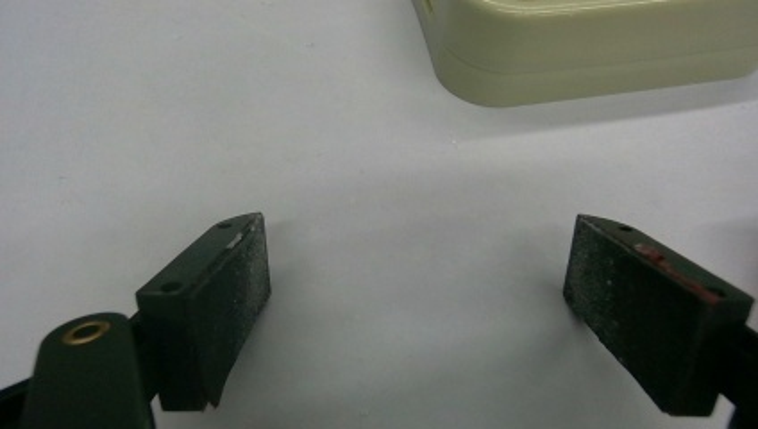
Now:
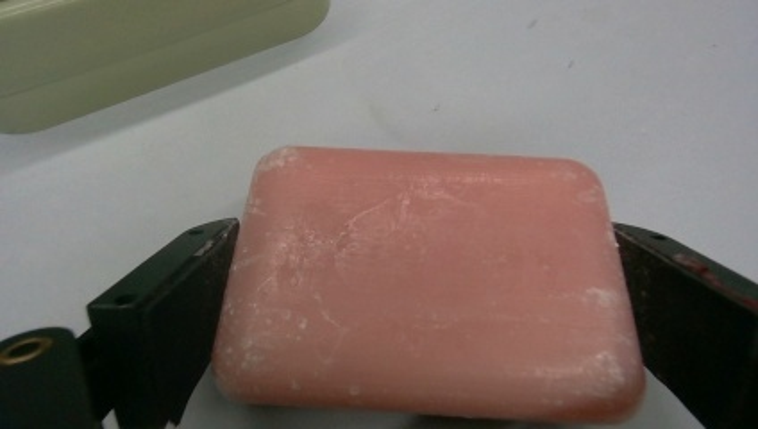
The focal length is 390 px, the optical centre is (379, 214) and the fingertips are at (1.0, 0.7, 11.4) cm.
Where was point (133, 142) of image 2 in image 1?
[589, 138]
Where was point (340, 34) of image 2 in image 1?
out of view
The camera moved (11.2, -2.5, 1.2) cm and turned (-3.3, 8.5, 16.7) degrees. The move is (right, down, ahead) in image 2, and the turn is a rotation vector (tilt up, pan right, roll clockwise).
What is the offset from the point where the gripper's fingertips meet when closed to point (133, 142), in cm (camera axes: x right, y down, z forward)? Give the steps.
In image 1: (589, 138)
Lens distortion: small
With the camera's turn undone = (589, 138) rotated by (3.3, -8.5, -16.7) degrees = (491, 73)
Disparity in x = 491 − 133 = 358 px
Pixels from centre = 491 − 379 = 112 px
Depth = (focal length × move right − pixels from centre × move ahead) ÷ disparity = (390 × 11.2 − 112 × 1.2) ÷ 358 = (4368 − 134.4) ÷ 358 = 4233.6 ÷ 358 = 11.8 cm
Right of the camera = (x − centre x) × depth ÷ focal length = (133 − 379) × 11.8 ÷ 390 = -7.4 cm
Down from the camera = (y − centre y) × depth ÷ focal length = (142 − 214) × 11.8 ÷ 390 = -2.2 cm
From the fingertips = (right, down, depth) − fingertips = (-7.4, -2.2, 11.8) − (1.0, 0.7, 11.4) = (-8.4, -2.9, 0.4) cm
Would closing now pinch that exact spot? no
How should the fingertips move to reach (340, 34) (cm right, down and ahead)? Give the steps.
In image 1: out of view, so can't triangulate
Depth by eye ≈ 13.9 cm
Right of the camera = (x − centre x) × depth ÷ focal length = (340 − 379) × 13.9 ÷ 390 = -1.4 cm
Down from the camera = (y − centre y) × depth ÷ focal length = (34 − 214) × 13.9 ÷ 390 = -6.4 cm
From the fingertips = (right, down, depth) − fingertips = (-1.4, -6.4, 13.9) − (1.0, 0.7, 11.4) = (-2.4, -7.1, 2.5) cm
Would closing now pinch that exact spot? no
